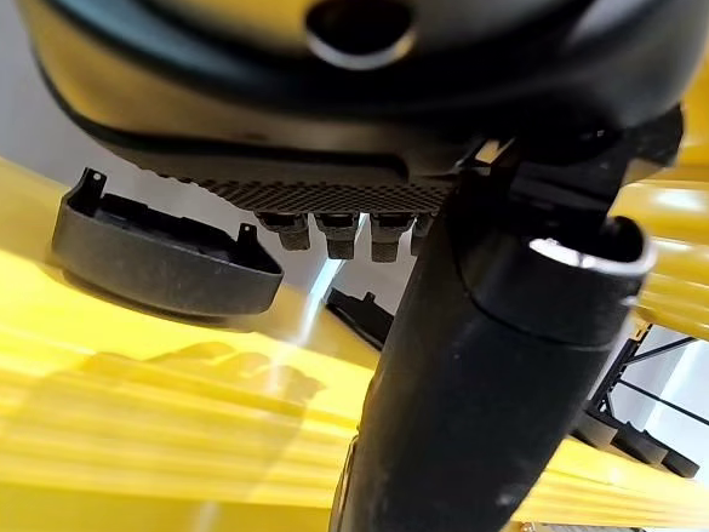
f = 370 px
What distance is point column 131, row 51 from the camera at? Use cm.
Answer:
4.6 centimetres
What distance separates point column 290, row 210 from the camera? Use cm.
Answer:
10.0 centimetres
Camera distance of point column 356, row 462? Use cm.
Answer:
8.1 centimetres
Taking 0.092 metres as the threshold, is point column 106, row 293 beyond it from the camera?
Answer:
Yes
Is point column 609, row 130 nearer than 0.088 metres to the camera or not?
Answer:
Yes
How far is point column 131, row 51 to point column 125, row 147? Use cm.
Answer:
1.7 centimetres
